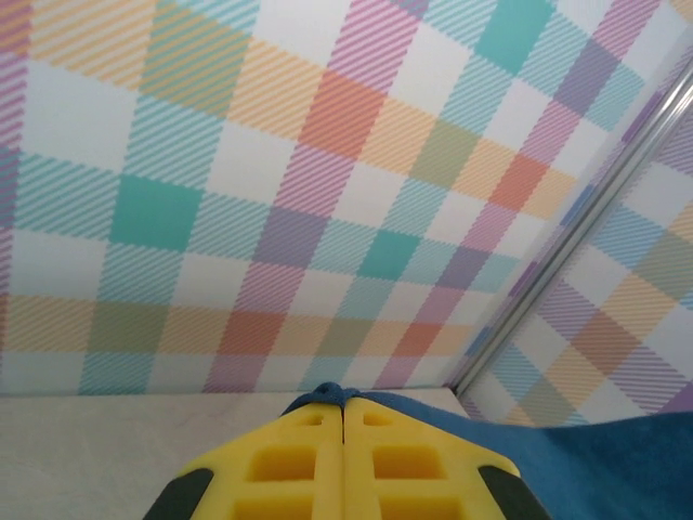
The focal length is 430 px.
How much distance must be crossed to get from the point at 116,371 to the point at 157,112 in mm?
370

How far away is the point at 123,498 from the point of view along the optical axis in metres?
0.50

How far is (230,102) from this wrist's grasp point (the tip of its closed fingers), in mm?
426

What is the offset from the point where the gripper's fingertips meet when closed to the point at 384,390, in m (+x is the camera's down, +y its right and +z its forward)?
(0.239, 0.094, 0.809)

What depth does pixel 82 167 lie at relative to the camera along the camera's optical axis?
42.8 cm

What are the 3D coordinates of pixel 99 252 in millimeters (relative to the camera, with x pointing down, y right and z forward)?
(-10, -278, 487)

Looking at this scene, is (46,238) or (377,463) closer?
(377,463)

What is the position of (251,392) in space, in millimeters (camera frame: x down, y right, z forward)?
(224, -151, 724)

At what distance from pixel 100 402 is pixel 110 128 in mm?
387

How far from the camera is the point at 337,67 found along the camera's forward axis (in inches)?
18.54

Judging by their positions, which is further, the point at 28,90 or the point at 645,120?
the point at 645,120

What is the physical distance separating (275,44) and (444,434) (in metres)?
0.45

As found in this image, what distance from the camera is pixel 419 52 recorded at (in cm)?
49.7

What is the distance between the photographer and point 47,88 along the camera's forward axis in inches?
14.92

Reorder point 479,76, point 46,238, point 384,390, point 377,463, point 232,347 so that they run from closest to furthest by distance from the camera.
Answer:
point 377,463 < point 46,238 < point 479,76 < point 232,347 < point 384,390

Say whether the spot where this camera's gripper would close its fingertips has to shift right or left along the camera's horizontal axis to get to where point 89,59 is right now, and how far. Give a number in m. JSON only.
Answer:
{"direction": "left", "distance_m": 0.227}

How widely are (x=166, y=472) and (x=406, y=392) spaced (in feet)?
1.68

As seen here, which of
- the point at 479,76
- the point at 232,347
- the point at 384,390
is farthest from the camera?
the point at 384,390

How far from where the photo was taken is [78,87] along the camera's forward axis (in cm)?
38.8

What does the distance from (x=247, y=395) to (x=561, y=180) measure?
2.138ft

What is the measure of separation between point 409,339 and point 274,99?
0.54m

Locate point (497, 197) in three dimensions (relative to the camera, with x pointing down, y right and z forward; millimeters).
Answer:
(-104, 258, 695)

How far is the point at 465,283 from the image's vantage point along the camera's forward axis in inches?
31.52

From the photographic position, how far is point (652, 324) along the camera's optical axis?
2.329 ft

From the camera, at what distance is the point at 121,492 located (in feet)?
1.66

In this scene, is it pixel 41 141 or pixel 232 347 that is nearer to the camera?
pixel 41 141

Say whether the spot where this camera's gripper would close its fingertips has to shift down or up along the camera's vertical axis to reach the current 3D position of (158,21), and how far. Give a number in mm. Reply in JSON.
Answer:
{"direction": "up", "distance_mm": 254}
